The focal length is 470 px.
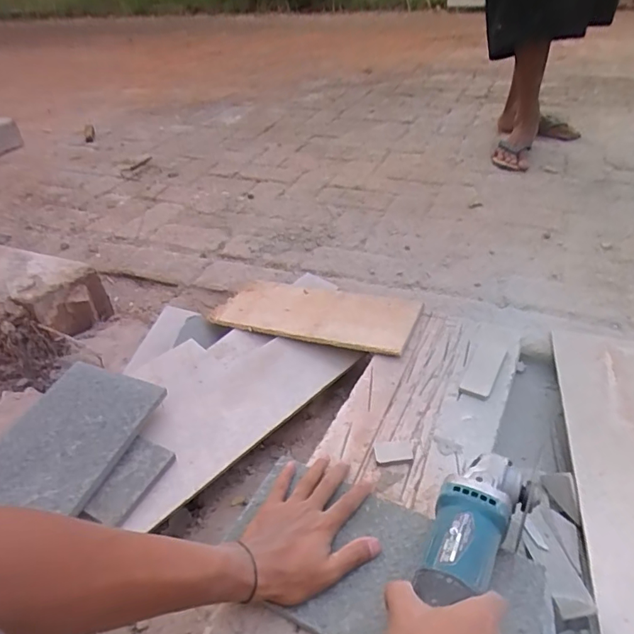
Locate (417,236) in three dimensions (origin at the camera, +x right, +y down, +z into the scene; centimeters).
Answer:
(24.3, -19.3, 114.3)

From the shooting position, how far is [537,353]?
816 millimetres

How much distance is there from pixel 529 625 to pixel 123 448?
1.593 feet

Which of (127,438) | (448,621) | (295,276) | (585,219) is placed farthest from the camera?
(585,219)

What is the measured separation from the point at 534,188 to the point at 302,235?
651 millimetres

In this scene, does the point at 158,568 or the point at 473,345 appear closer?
the point at 158,568

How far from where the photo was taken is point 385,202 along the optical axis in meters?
1.288

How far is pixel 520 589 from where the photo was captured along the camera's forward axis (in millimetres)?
444

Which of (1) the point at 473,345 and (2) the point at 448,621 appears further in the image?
(1) the point at 473,345

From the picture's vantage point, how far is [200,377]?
2.446 ft

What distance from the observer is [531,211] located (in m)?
1.183

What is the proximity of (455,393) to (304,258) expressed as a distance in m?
0.545

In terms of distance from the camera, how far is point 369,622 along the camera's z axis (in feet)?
1.396

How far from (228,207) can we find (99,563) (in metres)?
1.119

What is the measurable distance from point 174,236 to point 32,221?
0.453m

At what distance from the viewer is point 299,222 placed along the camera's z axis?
1226 mm

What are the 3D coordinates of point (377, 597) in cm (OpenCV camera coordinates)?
(5.7, 26.1, 44.2)

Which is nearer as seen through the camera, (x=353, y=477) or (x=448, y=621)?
(x=448, y=621)

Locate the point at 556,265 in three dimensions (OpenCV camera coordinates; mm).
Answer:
(502, -108, 996)

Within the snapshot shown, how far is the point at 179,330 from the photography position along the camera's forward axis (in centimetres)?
82.4

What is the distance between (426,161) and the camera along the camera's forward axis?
1508 millimetres

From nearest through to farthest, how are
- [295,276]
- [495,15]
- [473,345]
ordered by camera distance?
[473,345] < [295,276] < [495,15]

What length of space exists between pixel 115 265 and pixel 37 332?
33.2 cm
